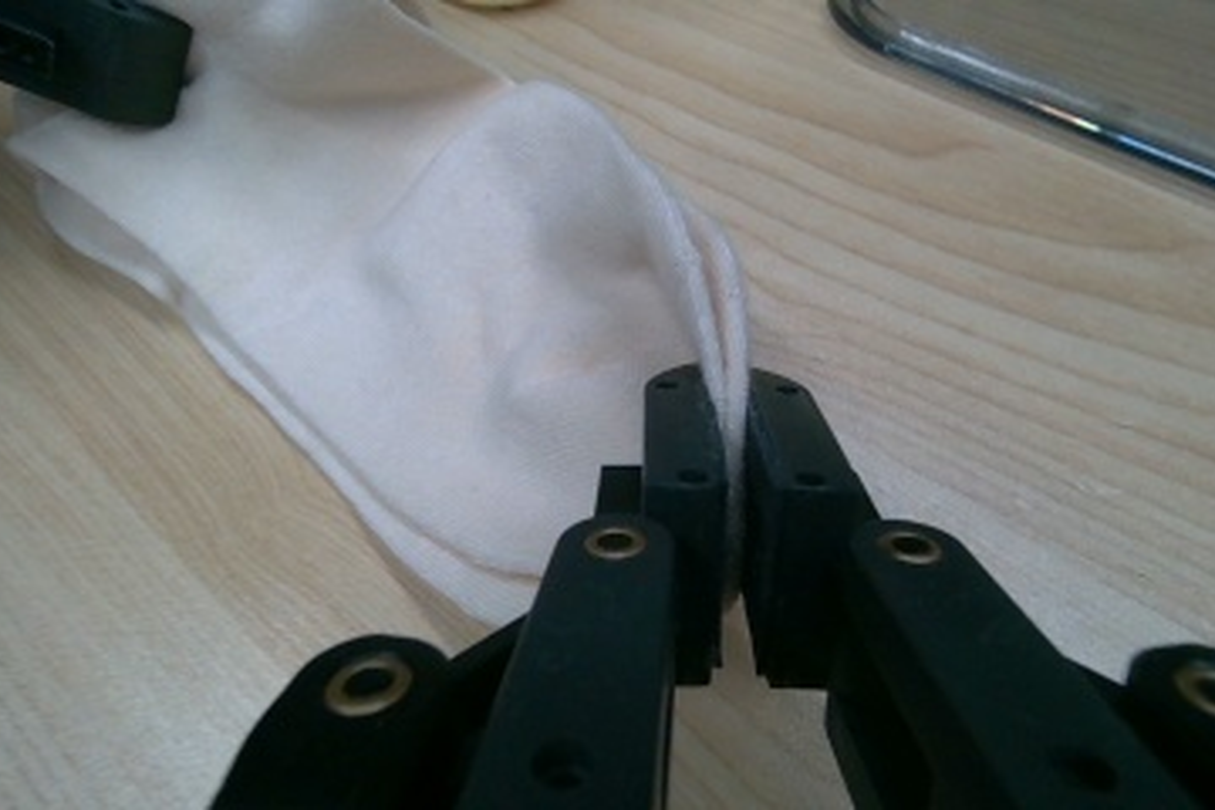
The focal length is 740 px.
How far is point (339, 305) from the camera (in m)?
0.14
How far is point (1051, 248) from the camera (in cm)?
15.2
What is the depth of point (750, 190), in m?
0.17
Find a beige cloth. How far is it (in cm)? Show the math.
Pixel: (420, 248)
Edge pixels: (265, 406), (567, 92)
Span in the image = sqrt((567 - 265)^2 + (406 - 92)^2) = 436 px
Physical span: about 8.7 cm
Depth = focal length * physical span / span in the image = 740 * 8.7 / 436 = 14.8 cm
